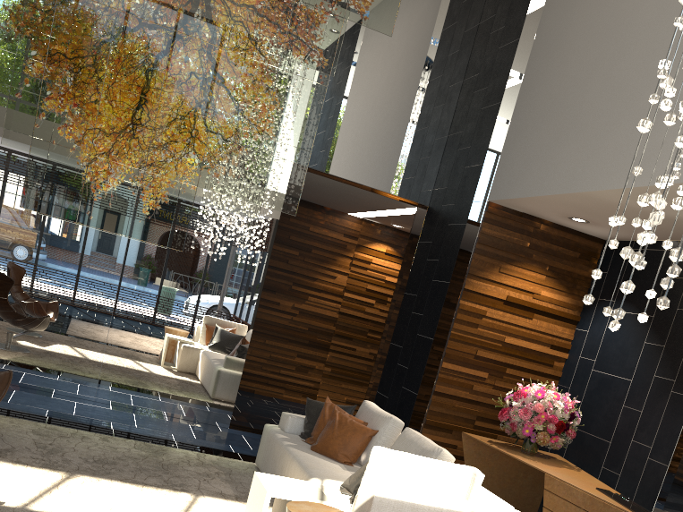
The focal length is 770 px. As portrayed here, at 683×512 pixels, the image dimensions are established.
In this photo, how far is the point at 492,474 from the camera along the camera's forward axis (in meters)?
7.04

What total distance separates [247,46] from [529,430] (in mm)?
4033

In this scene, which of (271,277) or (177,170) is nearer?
(177,170)

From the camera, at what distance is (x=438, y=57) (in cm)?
862

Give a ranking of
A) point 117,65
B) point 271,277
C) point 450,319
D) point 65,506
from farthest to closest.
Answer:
point 271,277, point 450,319, point 117,65, point 65,506

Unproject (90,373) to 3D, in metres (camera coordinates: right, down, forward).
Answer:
(-2.51, 1.15, 7.64)

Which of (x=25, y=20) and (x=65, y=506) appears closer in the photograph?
(x=65, y=506)

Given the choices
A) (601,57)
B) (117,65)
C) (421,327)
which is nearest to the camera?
(601,57)

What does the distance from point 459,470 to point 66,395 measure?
4.72 metres

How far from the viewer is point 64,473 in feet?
16.5

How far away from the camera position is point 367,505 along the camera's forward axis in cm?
399

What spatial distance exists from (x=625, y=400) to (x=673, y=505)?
8.73 ft

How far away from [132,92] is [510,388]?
4.28 metres

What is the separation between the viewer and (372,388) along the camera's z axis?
867 centimetres

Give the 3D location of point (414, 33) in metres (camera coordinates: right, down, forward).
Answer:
(0.72, -2.15, 8.53)

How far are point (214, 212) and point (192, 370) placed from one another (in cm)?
159

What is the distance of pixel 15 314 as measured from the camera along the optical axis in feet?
24.4

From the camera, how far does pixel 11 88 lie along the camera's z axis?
6596 millimetres

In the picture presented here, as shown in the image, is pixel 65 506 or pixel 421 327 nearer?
pixel 65 506

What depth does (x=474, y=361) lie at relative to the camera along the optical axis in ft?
24.0

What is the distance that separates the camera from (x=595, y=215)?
6.61 meters

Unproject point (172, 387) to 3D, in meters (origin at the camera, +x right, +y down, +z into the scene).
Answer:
(-1.75, 1.32, 7.88)

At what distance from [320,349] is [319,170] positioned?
378 centimetres
